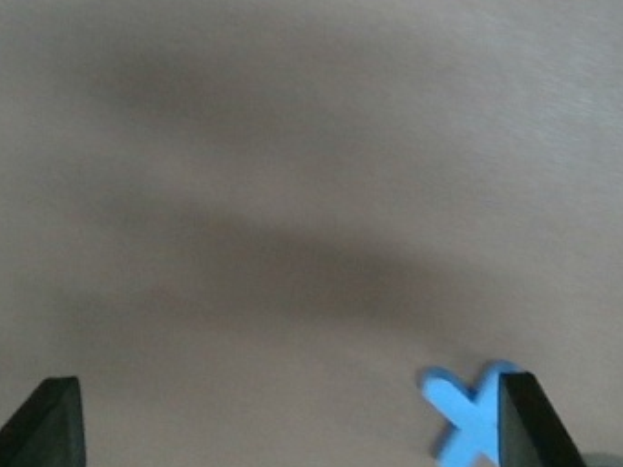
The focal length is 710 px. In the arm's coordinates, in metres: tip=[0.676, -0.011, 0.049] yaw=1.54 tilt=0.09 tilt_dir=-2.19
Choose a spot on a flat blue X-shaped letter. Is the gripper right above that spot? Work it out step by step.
Flat blue X-shaped letter: at (464, 415)
Spot straight below the gripper: (313, 312)
Offset right in the picture: about 0.046 m
Offset up in the picture: about -0.030 m
Picture right, in the arm's axes = (cos(yaw), sin(yaw)) = (cos(1.54), sin(1.54)) = (0.031, 1.000)
Picture up, in the arm's axes = (-sin(yaw), cos(yaw)) = (-1.000, 0.031)
Move = offset right * picture right + offset up * picture up = 0.046 * (0.031, 1.000) + (-0.030) * (-1.000, 0.031) = (0.031, 0.045) m
New position = tip + move = (0.676, -0.011) + (0.031, 0.045) = (0.707, 0.034) m
Length of the move = sqrt(0.031^2 + 0.045^2) = 0.055 m
Lined up (within 0.02 m)? 0.055 >= 0.02, so no
